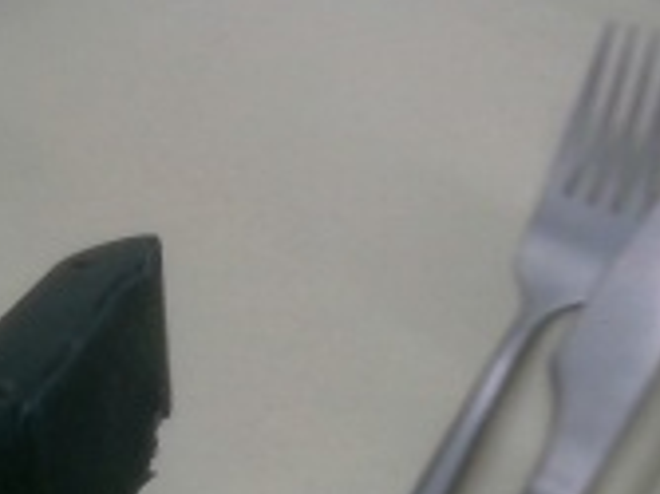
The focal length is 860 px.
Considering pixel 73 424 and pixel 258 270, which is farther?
pixel 258 270

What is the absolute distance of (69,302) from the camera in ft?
0.28

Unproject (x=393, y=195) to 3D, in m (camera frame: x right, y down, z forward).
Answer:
(0.016, -0.013, 0.216)

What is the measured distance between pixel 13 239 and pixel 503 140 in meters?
0.14

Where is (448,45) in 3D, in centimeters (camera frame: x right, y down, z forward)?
(3.2, -5.4, 22.9)

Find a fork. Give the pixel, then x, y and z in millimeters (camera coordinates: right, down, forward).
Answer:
(563, 250), at (53, 1, 193)

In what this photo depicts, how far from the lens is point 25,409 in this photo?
2.63 inches

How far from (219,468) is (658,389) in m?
0.10

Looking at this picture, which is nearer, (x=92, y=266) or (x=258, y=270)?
(x=92, y=266)

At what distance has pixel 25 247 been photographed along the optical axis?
0.25 metres

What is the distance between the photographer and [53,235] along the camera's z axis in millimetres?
248

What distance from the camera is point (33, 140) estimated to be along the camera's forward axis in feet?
0.87

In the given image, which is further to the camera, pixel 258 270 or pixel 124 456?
pixel 258 270

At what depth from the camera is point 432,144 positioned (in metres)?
0.22

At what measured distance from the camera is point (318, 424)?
0.650 feet

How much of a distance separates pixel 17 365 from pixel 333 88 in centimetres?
17.4

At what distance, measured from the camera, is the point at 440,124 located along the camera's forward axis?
0.22m

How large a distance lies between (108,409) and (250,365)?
12.8 cm
